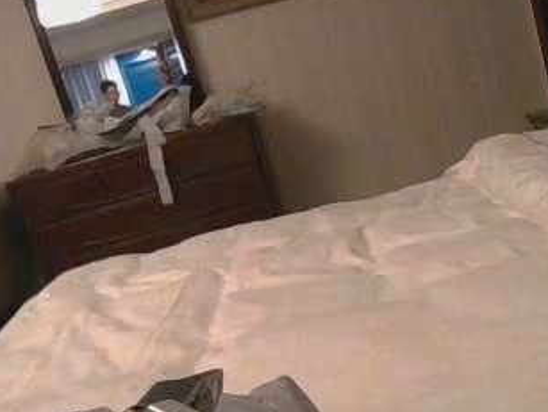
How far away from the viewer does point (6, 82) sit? 12.4 ft
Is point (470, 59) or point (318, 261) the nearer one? Point (318, 261)
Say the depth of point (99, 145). 11.2 ft
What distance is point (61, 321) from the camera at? 4.7 ft
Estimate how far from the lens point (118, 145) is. 11.1 ft
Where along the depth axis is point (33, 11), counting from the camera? 12.0 ft
